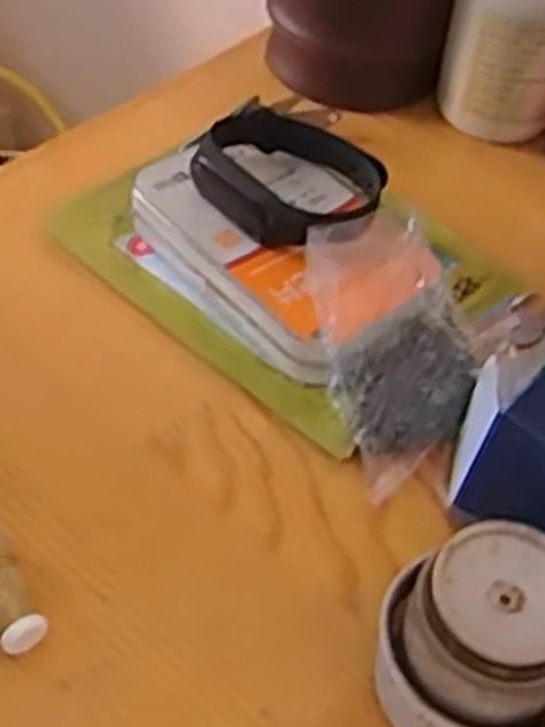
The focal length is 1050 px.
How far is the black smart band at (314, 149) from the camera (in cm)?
36.7
